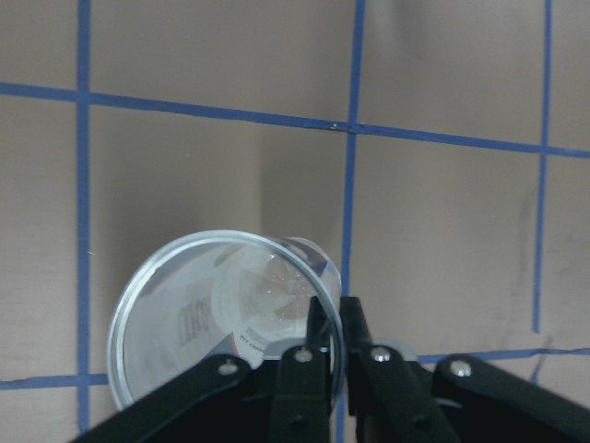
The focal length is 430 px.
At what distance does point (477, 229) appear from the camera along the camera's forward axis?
0.478 metres

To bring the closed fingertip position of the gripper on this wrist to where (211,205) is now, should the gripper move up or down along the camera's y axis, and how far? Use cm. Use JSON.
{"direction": "up", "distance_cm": 5.2}

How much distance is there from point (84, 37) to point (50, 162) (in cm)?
10.7

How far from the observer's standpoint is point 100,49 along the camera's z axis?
1.172 feet

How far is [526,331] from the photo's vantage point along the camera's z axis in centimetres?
50.4

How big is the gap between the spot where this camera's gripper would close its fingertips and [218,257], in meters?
0.083

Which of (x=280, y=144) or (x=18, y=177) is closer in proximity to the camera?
(x=18, y=177)

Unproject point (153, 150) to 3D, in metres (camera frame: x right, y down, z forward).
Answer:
(-0.129, -0.060, 0.373)

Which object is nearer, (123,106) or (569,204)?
(123,106)

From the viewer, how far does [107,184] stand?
0.363 m

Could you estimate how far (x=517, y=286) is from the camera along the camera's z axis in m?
0.498

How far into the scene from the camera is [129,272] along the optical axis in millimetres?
372

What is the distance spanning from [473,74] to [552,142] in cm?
13.3

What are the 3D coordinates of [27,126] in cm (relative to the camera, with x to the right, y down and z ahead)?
(-22.1, -7.4, 34.4)

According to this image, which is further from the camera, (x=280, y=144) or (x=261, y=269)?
(x=280, y=144)

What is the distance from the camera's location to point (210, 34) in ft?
1.258

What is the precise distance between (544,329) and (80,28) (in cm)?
57.3

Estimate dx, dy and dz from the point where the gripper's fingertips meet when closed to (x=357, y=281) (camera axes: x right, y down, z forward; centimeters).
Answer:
(4.4, 2.4, 27.7)

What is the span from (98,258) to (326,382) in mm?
309

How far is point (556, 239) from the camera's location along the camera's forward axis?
513 mm

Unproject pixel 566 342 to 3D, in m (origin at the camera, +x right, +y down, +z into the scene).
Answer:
(0.321, 0.150, 0.523)

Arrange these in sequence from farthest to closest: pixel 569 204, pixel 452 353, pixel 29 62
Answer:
1. pixel 569 204
2. pixel 452 353
3. pixel 29 62

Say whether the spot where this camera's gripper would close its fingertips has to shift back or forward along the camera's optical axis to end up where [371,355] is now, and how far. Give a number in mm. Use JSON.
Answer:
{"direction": "back", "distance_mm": 43}

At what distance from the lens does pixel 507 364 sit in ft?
1.633

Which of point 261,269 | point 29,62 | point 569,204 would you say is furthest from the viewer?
point 569,204

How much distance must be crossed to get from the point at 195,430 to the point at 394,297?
371 mm
